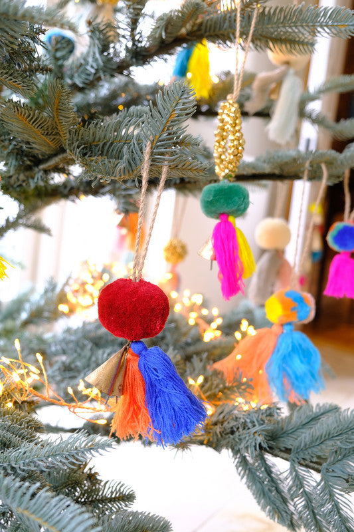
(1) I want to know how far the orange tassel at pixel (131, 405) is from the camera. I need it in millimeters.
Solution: 548mm
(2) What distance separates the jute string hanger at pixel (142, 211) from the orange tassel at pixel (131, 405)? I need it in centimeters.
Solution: 14.7cm
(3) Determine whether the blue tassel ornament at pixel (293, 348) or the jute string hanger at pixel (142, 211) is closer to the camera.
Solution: the jute string hanger
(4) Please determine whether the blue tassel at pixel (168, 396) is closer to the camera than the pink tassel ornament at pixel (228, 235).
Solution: yep
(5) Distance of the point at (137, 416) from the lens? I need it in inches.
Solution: 21.8in
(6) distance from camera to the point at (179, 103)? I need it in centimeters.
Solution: 50.7cm
